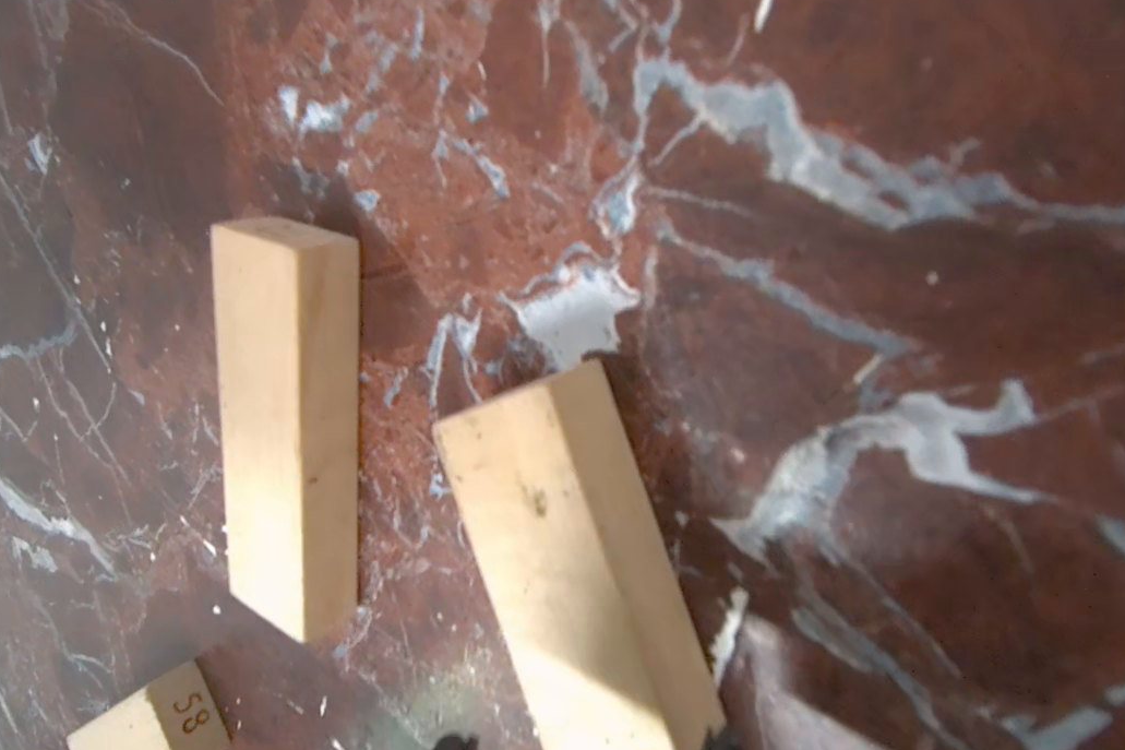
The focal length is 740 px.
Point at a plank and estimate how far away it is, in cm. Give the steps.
Position in the image: (542, 473)
Endpoints: (519, 683), (691, 623)
Apparent size = sqrt((691 - 519)^2 + (683 - 623)^2) = 182 px
Actual size ≈ 2.7 cm
Depth = focal length * actual size / apparent size = 740 * 2.7 / 182 = 11.0 cm
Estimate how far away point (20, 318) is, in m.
0.228
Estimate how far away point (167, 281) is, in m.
0.176
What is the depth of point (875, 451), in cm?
9.2
